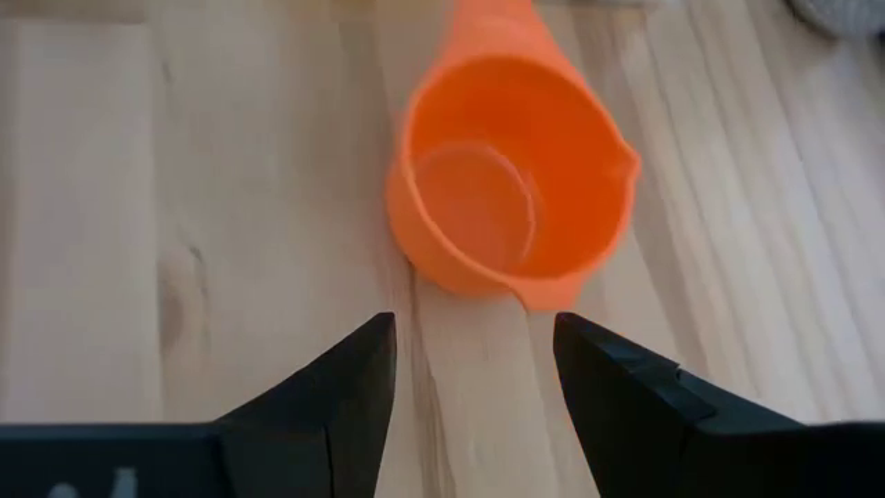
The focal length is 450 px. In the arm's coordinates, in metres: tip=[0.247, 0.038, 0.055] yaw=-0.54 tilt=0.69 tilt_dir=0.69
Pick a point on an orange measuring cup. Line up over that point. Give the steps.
Orange measuring cup: pixel (515, 172)
Spot straight below the gripper: (414, 350)
Error right in the image ≈ 0.045 m
Error up in the image ≈ 0.083 m
Image right, in the arm's axes = (cos(yaw), sin(yaw)) = (cos(-0.54), sin(-0.54)) = (0.858, -0.514)
Image up, in the arm's axes = (-sin(yaw), cos(yaw)) = (0.514, 0.858)
Move = error right * image right + error up * image up = 0.045 * (0.858, -0.514) + 0.083 * (0.514, 0.858) = (0.081, 0.048) m
Goal = tip + move = (0.247, 0.038) + (0.081, 0.048) = (0.328, 0.086) m
Distance to move = sqrt(0.081^2 + 0.048^2) = 0.094 m
Already lined up (within 0.02 m)? 0.094 >= 0.02, so no
